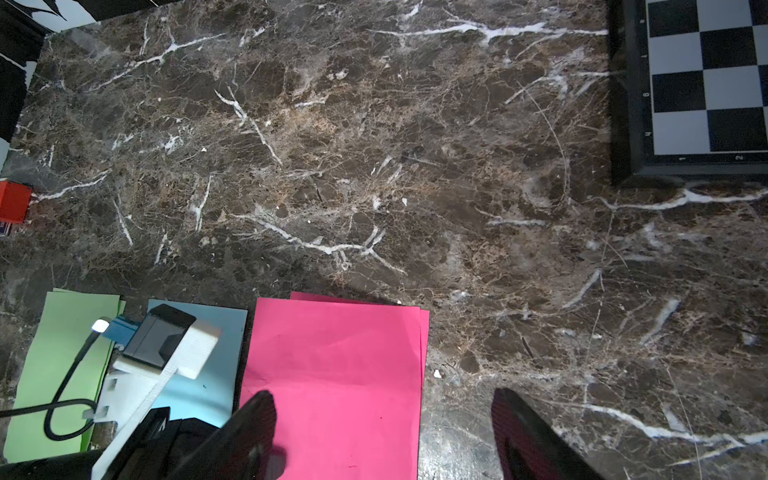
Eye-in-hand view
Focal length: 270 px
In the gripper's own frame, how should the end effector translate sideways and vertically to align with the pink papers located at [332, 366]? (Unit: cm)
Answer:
4.1 centimetres left; 9.5 centimetres down
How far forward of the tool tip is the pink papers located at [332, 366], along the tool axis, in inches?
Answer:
3.8 inches
